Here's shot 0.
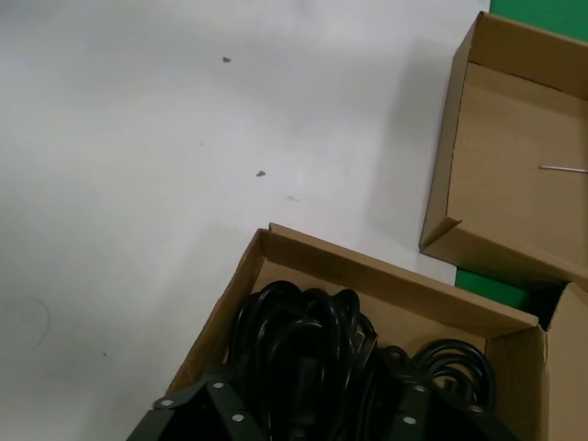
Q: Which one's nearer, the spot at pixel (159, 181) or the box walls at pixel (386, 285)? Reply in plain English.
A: The nearer to the camera, of the spot at pixel (159, 181) and the box walls at pixel (386, 285), is the box walls at pixel (386, 285).
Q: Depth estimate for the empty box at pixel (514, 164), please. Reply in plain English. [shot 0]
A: Measured from the camera, the empty box at pixel (514, 164) is 33.5 centimetres away.
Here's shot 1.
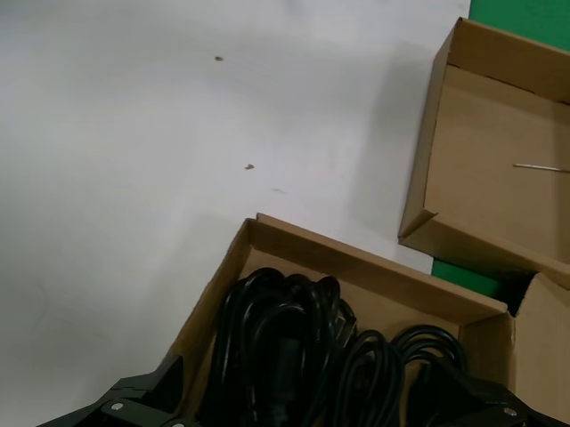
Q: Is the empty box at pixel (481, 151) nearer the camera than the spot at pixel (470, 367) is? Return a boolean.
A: false
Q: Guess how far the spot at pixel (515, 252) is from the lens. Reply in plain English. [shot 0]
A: The distance from the camera to the spot at pixel (515, 252) is 23.8 centimetres.
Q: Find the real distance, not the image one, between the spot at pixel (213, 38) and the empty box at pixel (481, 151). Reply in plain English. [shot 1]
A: The 3D distance between the spot at pixel (213, 38) and the empty box at pixel (481, 151) comes to 30.5 centimetres.
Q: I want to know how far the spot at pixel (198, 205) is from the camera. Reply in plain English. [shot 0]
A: The picture puts the spot at pixel (198, 205) at a depth of 28.8 centimetres.
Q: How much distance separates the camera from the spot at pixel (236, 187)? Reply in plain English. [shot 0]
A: The estimated depth of the spot at pixel (236, 187) from the camera is 29.7 centimetres.
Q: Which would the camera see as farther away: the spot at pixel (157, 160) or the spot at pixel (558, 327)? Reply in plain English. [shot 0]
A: Depth comparison of the spot at pixel (157, 160) and the spot at pixel (558, 327): the farther is the spot at pixel (157, 160).
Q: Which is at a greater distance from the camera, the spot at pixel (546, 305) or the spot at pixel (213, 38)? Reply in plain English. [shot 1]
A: Of the two, the spot at pixel (546, 305) and the spot at pixel (213, 38), the farther is the spot at pixel (213, 38).
